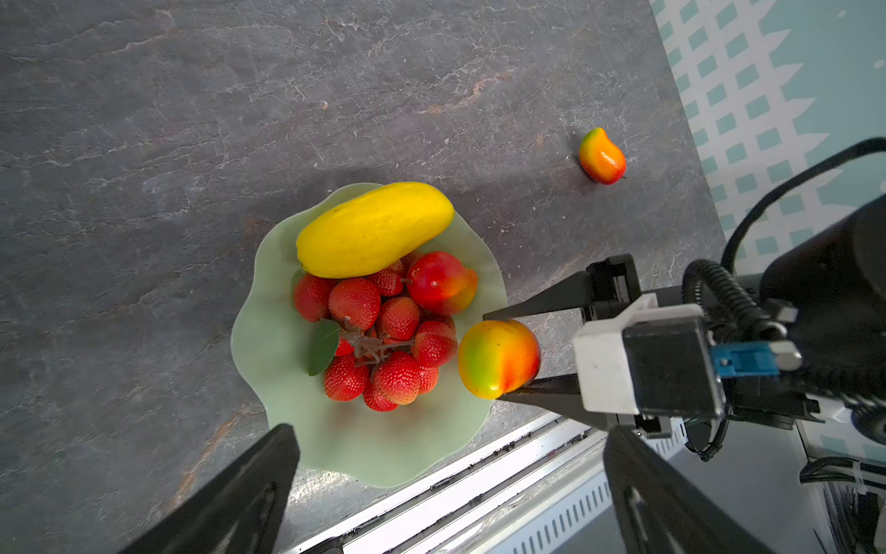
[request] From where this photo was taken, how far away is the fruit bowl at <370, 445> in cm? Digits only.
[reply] 24.7
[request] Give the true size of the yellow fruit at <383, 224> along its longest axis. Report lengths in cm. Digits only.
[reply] 11.8
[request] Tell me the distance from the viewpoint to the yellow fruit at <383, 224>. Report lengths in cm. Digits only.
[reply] 22.6
